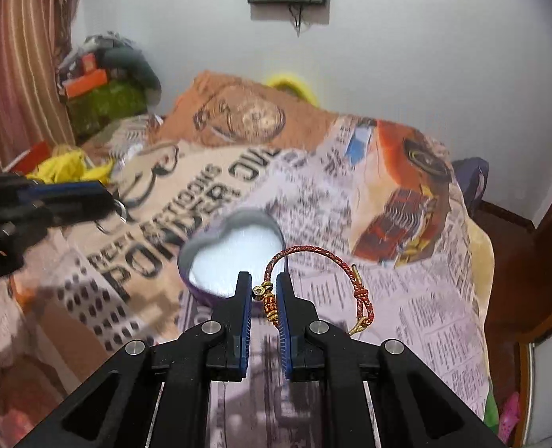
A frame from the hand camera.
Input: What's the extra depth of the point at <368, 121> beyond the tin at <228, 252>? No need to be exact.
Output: 431 mm
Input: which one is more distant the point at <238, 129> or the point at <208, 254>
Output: The point at <238, 129>
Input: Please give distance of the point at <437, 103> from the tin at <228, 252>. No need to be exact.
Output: 1374 mm
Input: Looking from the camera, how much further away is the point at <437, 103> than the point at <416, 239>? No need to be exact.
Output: 691 mm
